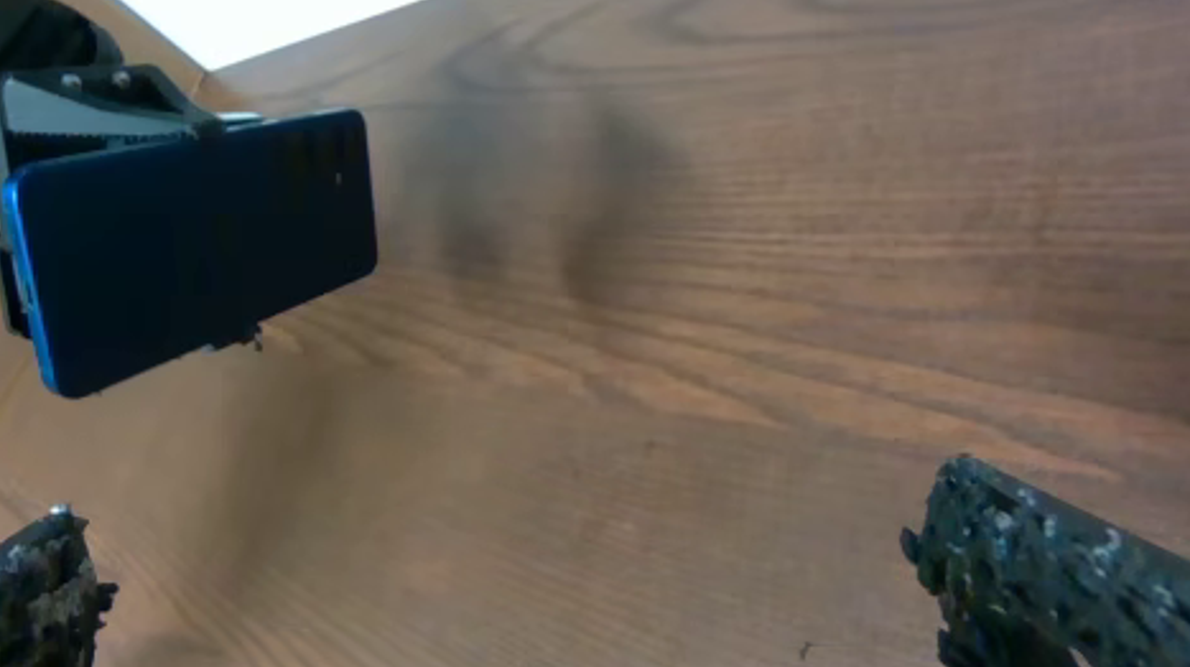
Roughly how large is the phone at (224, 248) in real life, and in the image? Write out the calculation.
Actual size ~ 12.3 cm
Edge pixels: (19, 286), (372, 222)
Size in the image = sqrt((372 - 19)**2 + (286 - 222)**2) = 359 px
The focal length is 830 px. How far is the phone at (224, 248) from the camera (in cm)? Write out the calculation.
Distance from the camera = focal length * actual size / size in the image = 830 * 12.3 / 359 = 28.4 cm
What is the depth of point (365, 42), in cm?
79.2
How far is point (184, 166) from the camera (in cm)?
26.5
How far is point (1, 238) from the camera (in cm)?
32.1
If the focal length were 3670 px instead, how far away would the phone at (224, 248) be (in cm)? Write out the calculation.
Distance from the camera = focal length * actual size / size in the image = 3670 * 12.3 / 359 = 125.7 cm
